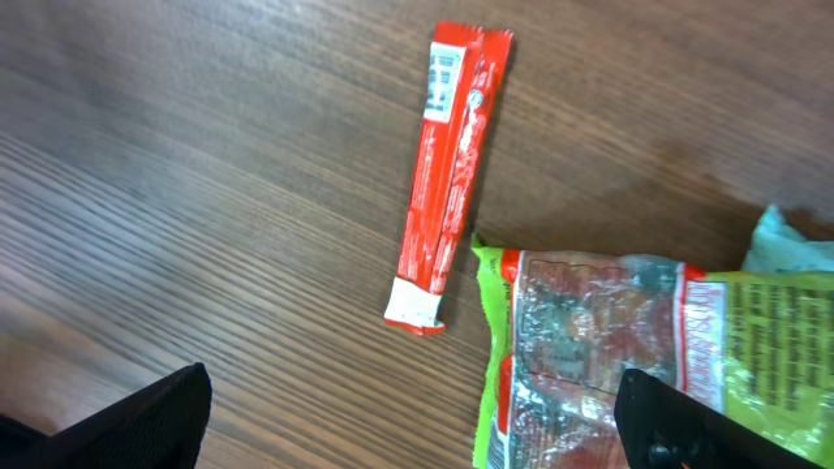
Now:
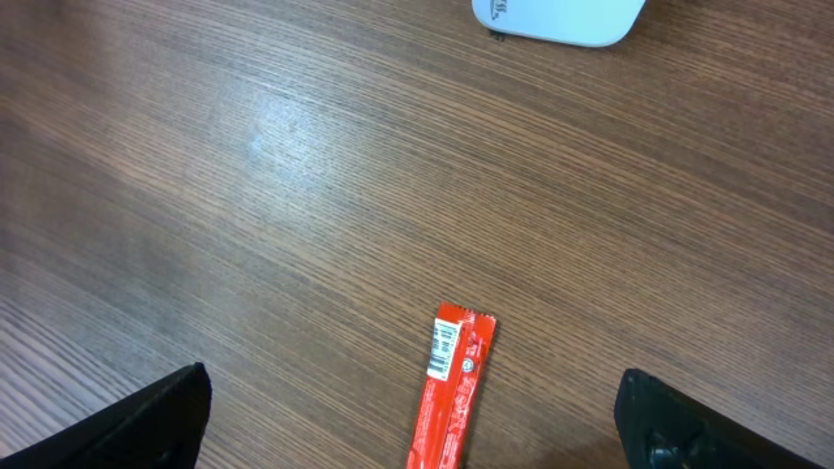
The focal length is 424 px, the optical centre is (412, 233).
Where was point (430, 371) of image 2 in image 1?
[428, 113]
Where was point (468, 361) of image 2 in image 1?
[476, 94]
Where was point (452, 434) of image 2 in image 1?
[458, 186]
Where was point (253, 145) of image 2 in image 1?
out of view
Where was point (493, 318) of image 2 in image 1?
[508, 34]
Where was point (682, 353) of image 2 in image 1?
[762, 61]
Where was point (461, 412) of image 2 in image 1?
[469, 158]
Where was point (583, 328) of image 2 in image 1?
[629, 40]
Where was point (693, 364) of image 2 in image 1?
[775, 74]
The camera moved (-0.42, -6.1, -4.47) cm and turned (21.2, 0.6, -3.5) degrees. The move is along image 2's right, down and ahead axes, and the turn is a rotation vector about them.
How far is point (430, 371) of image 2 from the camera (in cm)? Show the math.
In image 1: (428, 113)
Lens distortion: small
Corrected for the turn = (428, 113) rotated by (-21.2, -0.6, 3.5) degrees = (425, 274)
Shift in y = 274 − 371 = -97 px
Pixels from centre = 274 − 233 = 41 px
Depth = (focal length × move down − pixels from centre × move ahead) / shift = (424 × (-6.1) − 41 × (-4.47)) / (-97) = (-2586.4 − (-183.27)) / (-97) = -2403.13 / (-97) = 24.8 cm
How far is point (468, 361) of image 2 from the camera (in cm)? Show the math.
In image 1: (476, 94)
Lens distortion: small
Corrected for the turn = (476, 94) rotated by (-21.2, -0.6, 3.5) degrees = (472, 259)
Shift in y = 259 − 361 = -102 px
Pixels from centre = 259 − 233 = 26 px
Depth = (focal length × move down − pixels from centre × move ahead) / shift = (424 × (-6.1) − 26 × (-4.47)) / (-102) = (-2586.4 − (-116.22)) / (-102) = -2470.18 / (-102) = 24.2 cm
